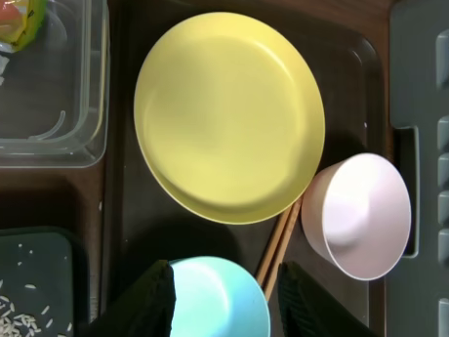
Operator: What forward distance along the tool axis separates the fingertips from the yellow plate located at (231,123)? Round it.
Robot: 8 in
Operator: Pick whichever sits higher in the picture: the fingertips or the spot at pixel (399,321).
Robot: the fingertips
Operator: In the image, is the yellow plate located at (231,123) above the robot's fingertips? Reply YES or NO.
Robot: YES
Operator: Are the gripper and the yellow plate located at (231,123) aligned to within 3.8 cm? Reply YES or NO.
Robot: YES
